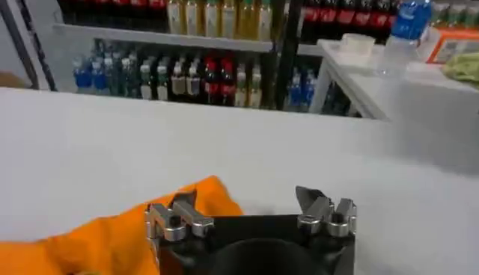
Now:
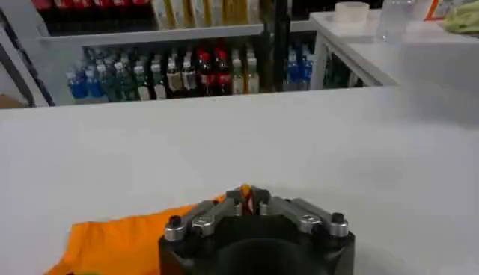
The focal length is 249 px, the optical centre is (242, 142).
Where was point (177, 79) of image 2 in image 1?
[181, 83]
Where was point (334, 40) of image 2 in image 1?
[337, 69]
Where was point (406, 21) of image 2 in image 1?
[407, 61]
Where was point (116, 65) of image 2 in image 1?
[123, 61]
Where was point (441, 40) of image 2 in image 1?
[439, 84]
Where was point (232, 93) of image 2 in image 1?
[233, 104]
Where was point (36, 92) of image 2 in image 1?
[40, 75]
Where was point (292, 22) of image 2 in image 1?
[300, 45]
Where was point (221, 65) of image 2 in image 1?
[226, 76]
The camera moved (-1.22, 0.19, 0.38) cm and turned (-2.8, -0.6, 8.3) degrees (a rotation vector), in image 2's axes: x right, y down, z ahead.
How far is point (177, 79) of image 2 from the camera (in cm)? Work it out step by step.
Match in image 1: (181, 83)
Lens distortion: small
With the camera's turn undone = (181, 83) rotated by (2.8, 0.6, -8.3) degrees = (174, 80)
Parallax in x = 174 - 177 = -3 px, too small to triangulate
Depth by eye ≈ 110.0 cm
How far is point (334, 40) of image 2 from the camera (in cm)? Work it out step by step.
Match in image 1: (337, 69)
Lens distortion: small
With the camera's turn undone = (337, 69) rotated by (2.8, 0.6, -8.3) degrees = (329, 42)
Parallax in x = 329 - 334 = -5 px, too small to triangulate
Depth by eye ≈ 66.3 cm
